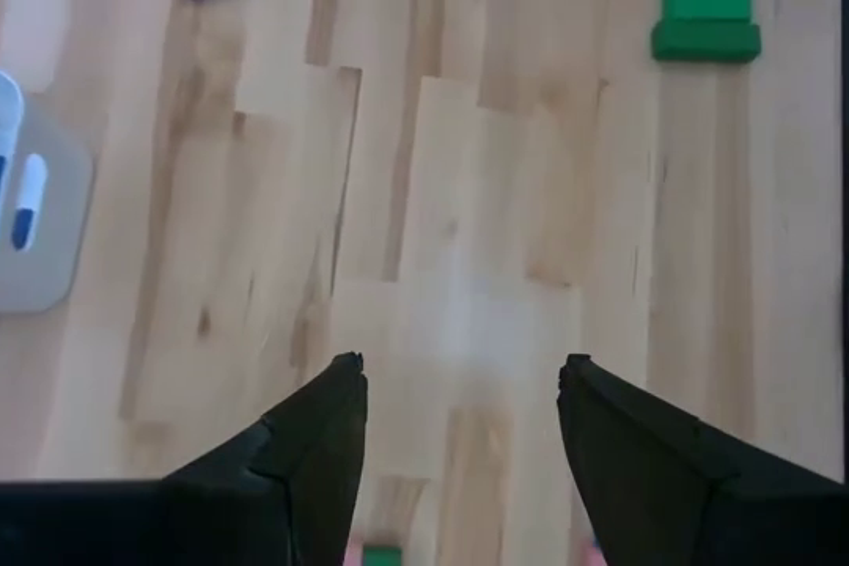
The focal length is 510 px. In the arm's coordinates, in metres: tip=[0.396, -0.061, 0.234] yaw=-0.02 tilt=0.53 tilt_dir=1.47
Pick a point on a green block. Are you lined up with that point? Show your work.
Green block: pixel (687, 40)
Where the gripper would land: (418, 378)
Offset right in the picture ≈ 0.197 m
Offset up in the picture ≈ 0.242 m
Picture right, in the arm's axes = (cos(yaw), sin(yaw)) = (cos(-0.02), sin(-0.02)) = (1.000, -0.020)
Picture up, in the arm's axes = (-sin(yaw), cos(yaw)) = (0.020, 1.000)
Move = offset right × picture right + offset up × picture up = 0.197 × (1.000, -0.020) + 0.242 × (0.020, 1.000) = (0.202, 0.238) m
Target = tip + move = (0.396, -0.061) + (0.202, 0.238) = (0.598, 0.177) m
Length of the move = √(0.202² + 0.238²) = 0.312 m
Lined up (within 0.02 m)? 0.312 ≥ 0.02, so no
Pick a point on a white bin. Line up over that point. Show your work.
White bin: pixel (21, 283)
Where the gripper would land: (418, 378)
Offset right in the picture ≈ -0.236 m
Offset up in the picture ≈ 0.054 m
Picture right, in the arm's axes = (cos(yaw), sin(yaw)) = (cos(-0.02), sin(-0.02)) = (1.000, -0.020)
Picture up, in the arm's axes = (-sin(yaw), cos(yaw)) = (0.020, 1.000)
Move = offset right × picture right + offset up × picture up = -0.236 × (1.000, -0.020) + 0.054 × (0.020, 1.000) = (-0.235, 0.059) m
Target = tip + move = (0.396, -0.061) + (-0.235, 0.059) = (0.161, -0.002) m
Length of the move = √((-0.235)² + 0.059²) = 0.242 m
Lined up already (within 0.02 m)? 0.242 ≥ 0.02, so no
